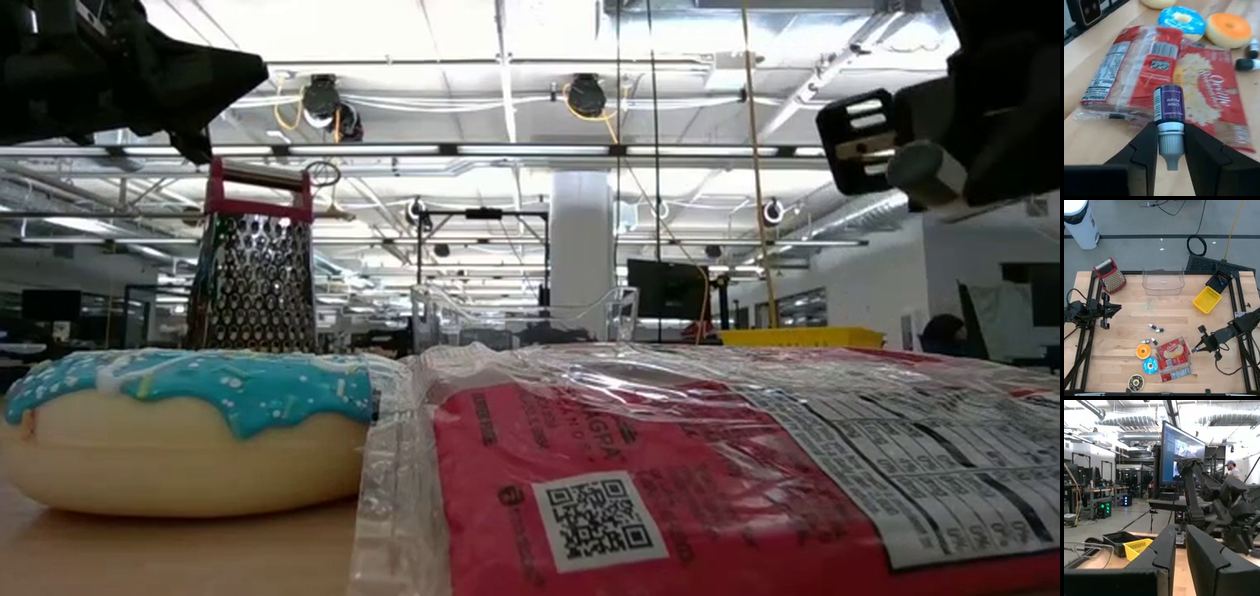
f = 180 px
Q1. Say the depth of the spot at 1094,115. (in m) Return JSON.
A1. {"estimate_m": 0.200}

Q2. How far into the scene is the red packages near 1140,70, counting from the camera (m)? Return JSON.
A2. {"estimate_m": 0.215}

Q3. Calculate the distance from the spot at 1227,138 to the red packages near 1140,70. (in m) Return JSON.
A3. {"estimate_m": 0.124}

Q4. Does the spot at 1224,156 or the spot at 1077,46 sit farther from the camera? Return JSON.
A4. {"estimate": "spot at 1077,46"}

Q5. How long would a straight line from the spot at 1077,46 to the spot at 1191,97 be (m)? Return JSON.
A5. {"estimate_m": 0.191}

